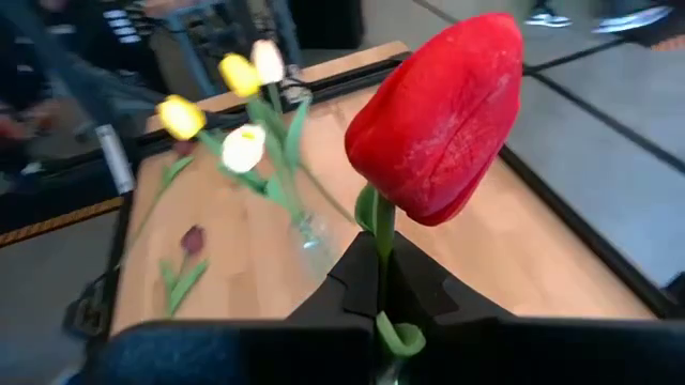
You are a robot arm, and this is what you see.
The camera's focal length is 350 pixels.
**Question:** Jaw opening for the red tulip located at [441, 118]? Answer in a sentence.
**Answer:** My estimate is 3.3 cm.

**Question:** I'm curious how long the red tulip located at [441, 118] is. Answer in a sentence.
**Answer:** It's about 5.2 cm long.

**Question:** How far from the camera would you say the red tulip located at [441, 118] is? Tell me briefly.
**Answer:** Roughly 8.1 cm.

